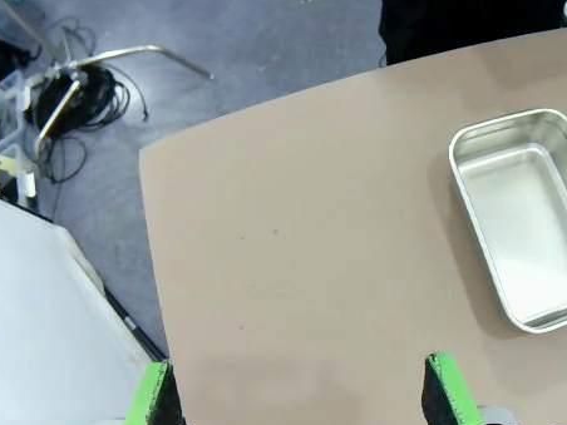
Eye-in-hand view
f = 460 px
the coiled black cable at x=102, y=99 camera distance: 150.8 centimeters
